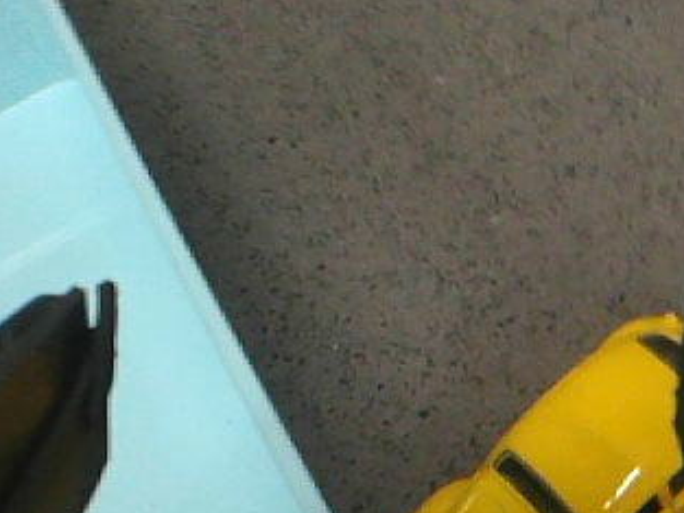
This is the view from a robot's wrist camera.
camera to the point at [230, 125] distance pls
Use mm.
about 388 mm
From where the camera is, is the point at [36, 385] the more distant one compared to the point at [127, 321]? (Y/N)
N
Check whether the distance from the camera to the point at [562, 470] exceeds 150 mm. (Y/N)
Y
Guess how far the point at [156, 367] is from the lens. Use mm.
about 340 mm
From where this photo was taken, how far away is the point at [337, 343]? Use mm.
about 333 mm
